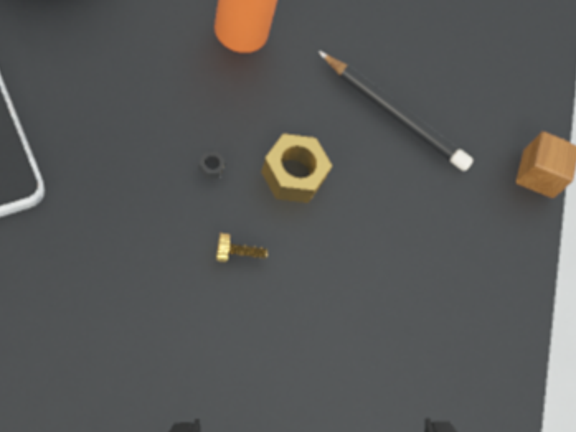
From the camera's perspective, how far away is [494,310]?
0.415 meters

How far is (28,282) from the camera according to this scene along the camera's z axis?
37.3cm

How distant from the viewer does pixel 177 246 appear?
15.56 inches

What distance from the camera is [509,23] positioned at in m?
0.503

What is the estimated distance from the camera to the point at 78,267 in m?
0.380

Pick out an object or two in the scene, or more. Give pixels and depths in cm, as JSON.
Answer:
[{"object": "nut", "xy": [301, 154], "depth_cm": 42.2}, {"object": "bolt", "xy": [236, 249], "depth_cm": 39.1}]

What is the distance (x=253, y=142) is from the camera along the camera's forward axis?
42.9 centimetres

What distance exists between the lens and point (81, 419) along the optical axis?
0.350 metres
